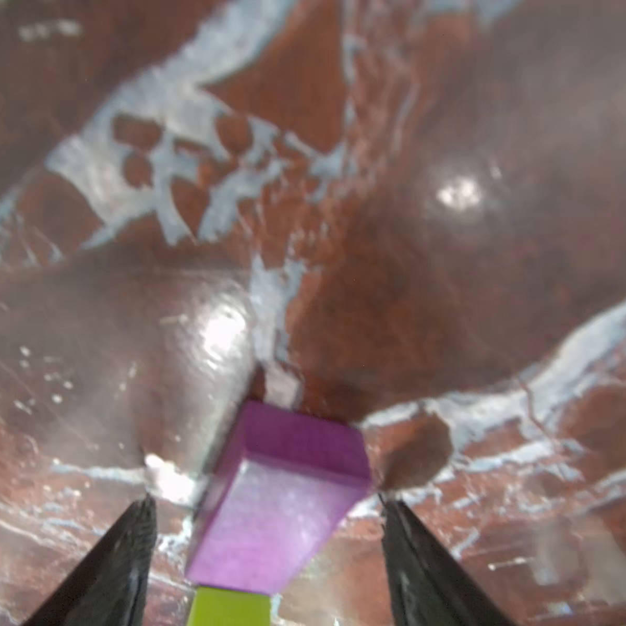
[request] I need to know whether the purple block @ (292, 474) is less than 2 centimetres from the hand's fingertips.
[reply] no
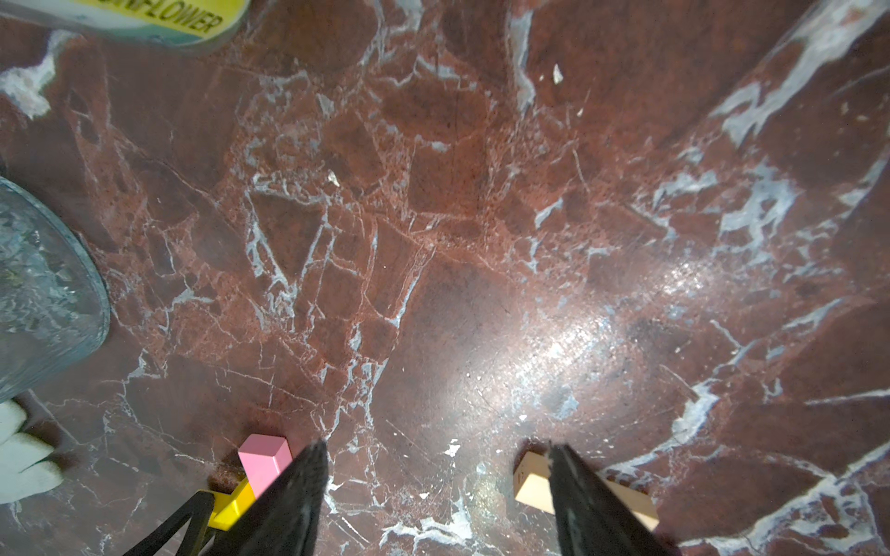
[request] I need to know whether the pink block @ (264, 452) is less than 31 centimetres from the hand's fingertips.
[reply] yes
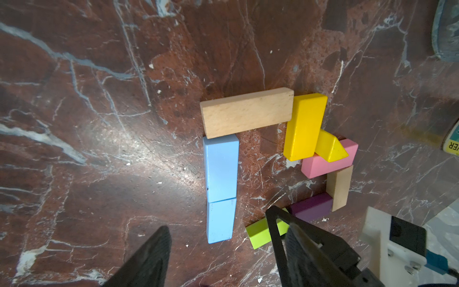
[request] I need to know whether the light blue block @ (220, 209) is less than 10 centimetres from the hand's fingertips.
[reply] yes
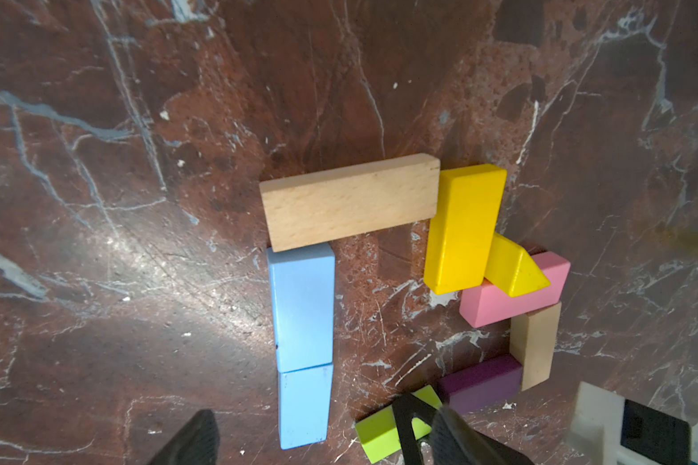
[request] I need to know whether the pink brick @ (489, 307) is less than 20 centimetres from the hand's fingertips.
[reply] yes
